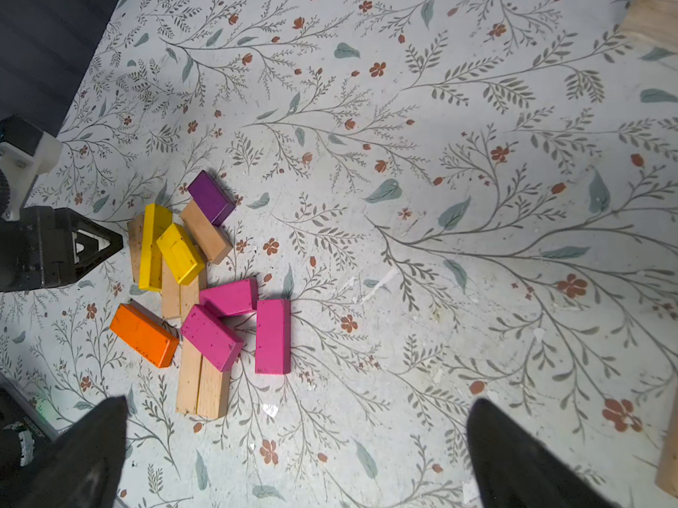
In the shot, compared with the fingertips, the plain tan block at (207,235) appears higher.
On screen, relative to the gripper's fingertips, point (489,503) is lower.
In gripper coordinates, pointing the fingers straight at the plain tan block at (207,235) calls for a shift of 101 mm left and 90 mm down.
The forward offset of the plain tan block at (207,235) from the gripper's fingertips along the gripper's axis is 263 mm.
